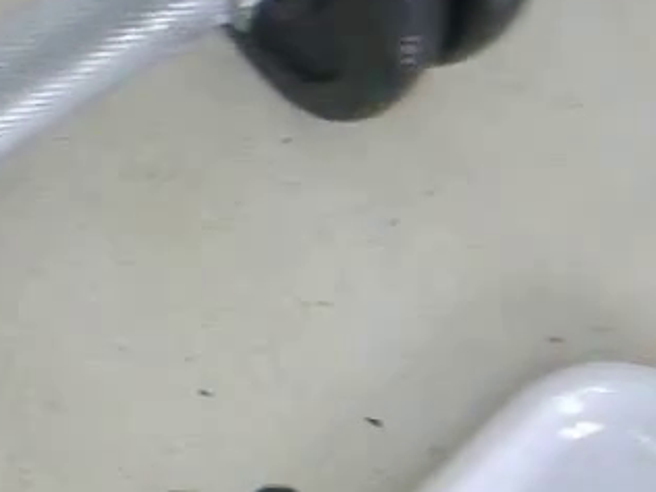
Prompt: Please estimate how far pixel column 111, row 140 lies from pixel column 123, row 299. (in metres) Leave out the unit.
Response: 0.041

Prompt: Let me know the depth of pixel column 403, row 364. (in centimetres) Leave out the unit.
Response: 25.4

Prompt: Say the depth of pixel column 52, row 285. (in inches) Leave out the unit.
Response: 9.9

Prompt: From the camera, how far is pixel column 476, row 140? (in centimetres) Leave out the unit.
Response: 26.3

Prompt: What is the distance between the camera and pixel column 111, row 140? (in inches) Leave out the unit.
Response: 10.1

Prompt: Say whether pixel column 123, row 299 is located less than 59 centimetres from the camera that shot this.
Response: yep

